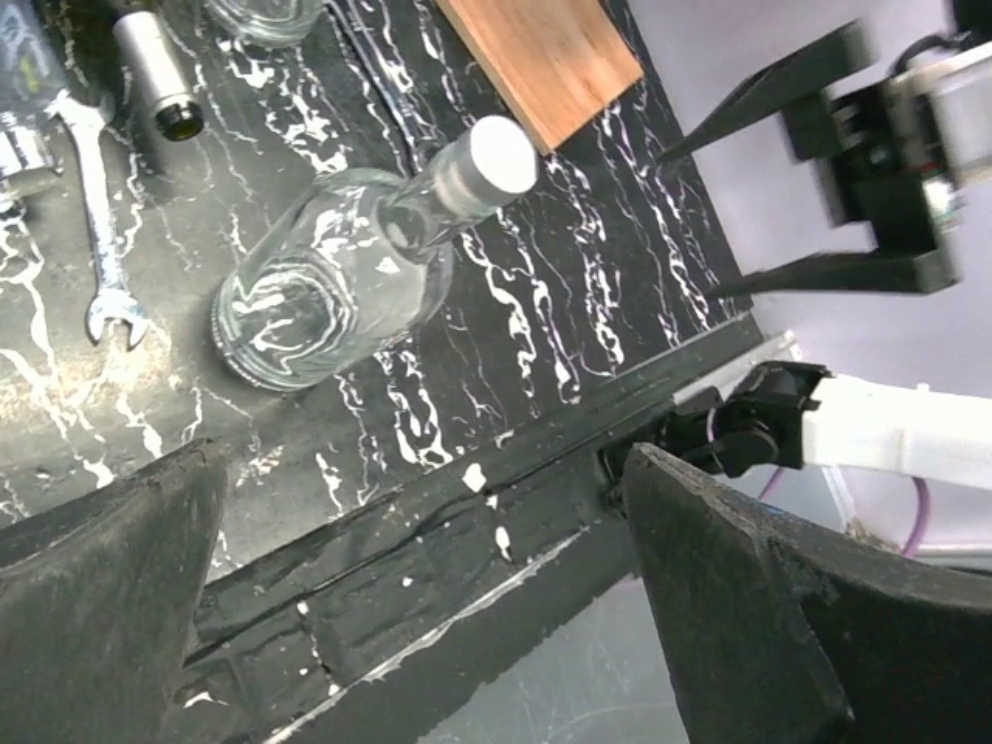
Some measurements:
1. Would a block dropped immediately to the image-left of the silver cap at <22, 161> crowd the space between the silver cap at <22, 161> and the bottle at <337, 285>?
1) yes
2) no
2
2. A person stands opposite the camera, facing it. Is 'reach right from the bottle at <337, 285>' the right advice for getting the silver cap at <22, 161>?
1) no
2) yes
2
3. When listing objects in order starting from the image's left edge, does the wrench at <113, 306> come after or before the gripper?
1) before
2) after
1
